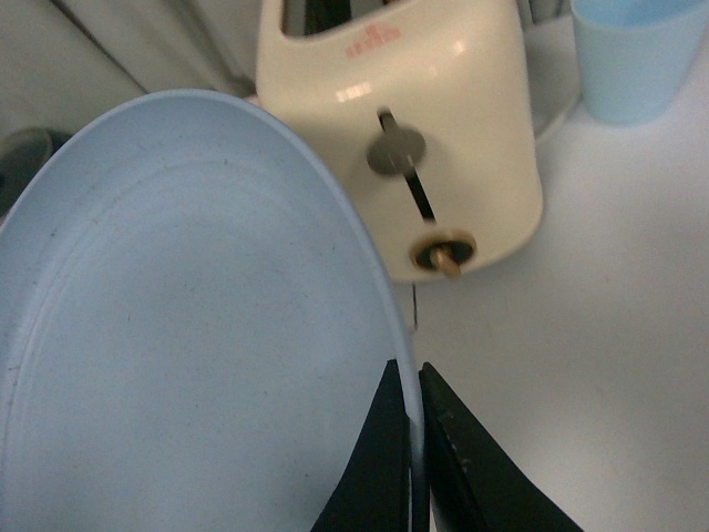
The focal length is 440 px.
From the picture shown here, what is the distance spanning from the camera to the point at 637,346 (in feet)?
0.782

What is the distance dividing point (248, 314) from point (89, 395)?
0.260 ft

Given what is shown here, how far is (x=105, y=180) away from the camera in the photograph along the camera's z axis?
16.9cm

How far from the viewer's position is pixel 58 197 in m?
0.173

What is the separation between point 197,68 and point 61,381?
0.319 m

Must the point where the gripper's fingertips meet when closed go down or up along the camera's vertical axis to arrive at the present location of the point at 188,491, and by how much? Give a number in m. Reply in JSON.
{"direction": "down", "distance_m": 0.044}

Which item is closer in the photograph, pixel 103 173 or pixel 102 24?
pixel 103 173

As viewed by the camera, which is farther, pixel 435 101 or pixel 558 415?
pixel 558 415

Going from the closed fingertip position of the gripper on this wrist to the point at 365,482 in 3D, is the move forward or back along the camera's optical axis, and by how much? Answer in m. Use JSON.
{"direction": "back", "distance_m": 0.035}

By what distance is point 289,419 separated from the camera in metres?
0.121

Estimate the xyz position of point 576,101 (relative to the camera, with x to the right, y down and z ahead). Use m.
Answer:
(0.163, -0.125, 0.322)

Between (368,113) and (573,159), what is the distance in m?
0.194

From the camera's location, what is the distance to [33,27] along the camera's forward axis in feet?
1.201

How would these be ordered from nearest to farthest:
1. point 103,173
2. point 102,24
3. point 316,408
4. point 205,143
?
1. point 316,408
2. point 205,143
3. point 103,173
4. point 102,24

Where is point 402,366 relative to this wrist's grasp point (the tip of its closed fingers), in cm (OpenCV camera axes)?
(0.1, -0.5, -1.9)

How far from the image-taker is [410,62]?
17.3 cm

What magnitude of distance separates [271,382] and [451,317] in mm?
177

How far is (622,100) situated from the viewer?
0.288 m

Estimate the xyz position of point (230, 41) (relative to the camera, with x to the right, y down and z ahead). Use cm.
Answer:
(-10.7, -19.8, 37.8)

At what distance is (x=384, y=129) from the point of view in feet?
0.593

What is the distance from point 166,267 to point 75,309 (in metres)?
0.051

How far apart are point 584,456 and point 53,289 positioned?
0.853 ft

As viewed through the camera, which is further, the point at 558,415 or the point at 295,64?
the point at 558,415

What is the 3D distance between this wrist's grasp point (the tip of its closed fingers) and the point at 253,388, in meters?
0.049

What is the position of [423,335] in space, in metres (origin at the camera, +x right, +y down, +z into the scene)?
(0.044, 0.041, 0.281)

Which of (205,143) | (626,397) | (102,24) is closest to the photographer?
(205,143)

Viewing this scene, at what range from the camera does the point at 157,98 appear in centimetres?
14.3
